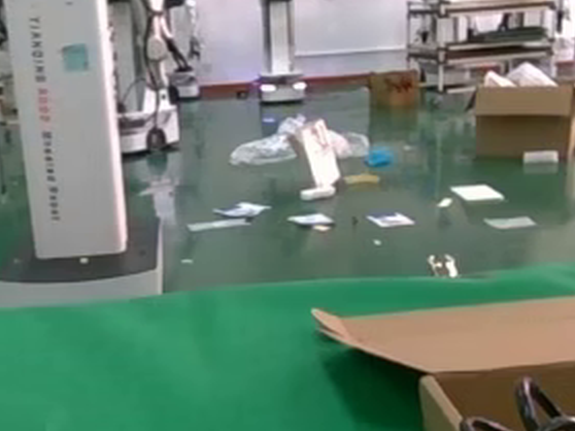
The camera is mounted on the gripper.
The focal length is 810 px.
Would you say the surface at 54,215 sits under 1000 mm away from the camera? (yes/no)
No.
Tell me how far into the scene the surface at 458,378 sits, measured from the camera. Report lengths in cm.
I'd estimate 51.6 cm.
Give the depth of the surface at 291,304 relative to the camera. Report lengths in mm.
Somewhere near 776 mm.
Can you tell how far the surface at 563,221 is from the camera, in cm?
About 349.0 cm from the camera.
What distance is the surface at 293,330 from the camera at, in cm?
Looks like 71.9 cm.
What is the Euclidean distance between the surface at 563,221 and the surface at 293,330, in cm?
My estimate is 298.6 cm.
